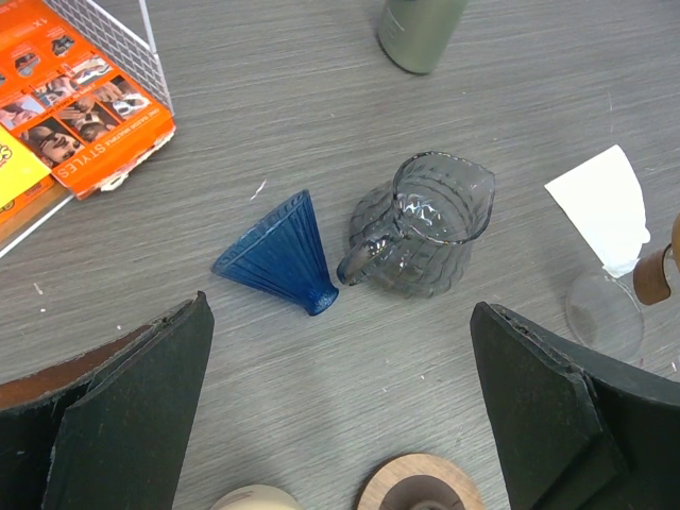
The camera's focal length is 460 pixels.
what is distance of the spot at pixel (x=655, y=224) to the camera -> 48.2 centimetres
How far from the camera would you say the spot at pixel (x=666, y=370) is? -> 41.9 centimetres
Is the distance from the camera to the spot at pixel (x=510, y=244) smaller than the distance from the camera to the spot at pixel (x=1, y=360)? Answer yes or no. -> No
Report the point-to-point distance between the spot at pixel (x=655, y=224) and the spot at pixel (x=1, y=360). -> 61.0 centimetres
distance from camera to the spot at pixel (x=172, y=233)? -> 38.6 centimetres
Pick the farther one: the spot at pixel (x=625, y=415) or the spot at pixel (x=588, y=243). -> The spot at pixel (x=588, y=243)
